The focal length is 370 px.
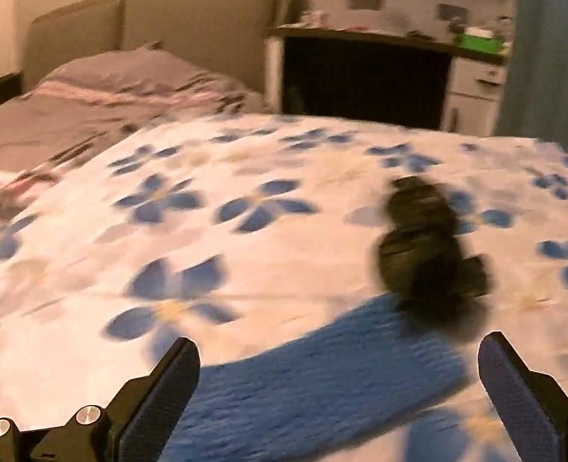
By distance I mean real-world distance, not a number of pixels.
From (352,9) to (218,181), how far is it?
1.669 metres

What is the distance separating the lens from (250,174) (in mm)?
410

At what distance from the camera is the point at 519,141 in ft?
1.769

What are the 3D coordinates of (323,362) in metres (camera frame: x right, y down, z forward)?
(0.019, 0.070, 0.182)

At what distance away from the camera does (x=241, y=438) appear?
0.144 m

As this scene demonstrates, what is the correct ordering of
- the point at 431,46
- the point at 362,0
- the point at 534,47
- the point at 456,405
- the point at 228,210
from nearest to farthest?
the point at 456,405
the point at 228,210
the point at 534,47
the point at 431,46
the point at 362,0

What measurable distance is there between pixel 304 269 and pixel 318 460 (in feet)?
0.474

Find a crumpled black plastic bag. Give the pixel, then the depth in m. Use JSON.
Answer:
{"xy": [427, 250], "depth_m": 0.192}

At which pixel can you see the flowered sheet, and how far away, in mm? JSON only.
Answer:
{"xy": [237, 256], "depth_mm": 278}

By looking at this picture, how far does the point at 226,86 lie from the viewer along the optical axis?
142.3cm

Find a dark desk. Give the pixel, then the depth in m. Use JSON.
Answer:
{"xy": [374, 72], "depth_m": 1.398}

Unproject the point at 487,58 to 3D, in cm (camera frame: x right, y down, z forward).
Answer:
(74.4, -67.1, 110.2)

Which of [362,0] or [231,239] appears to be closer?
[231,239]

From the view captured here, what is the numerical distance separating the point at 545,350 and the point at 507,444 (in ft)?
0.274

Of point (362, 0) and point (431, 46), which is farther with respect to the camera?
point (362, 0)

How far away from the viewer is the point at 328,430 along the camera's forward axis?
0.146m

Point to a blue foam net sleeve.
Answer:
(308, 405)

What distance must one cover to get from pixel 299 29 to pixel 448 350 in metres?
1.338

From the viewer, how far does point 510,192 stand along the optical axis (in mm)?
389

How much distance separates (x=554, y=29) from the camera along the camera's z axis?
0.709 metres

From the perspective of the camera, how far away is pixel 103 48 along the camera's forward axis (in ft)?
5.444
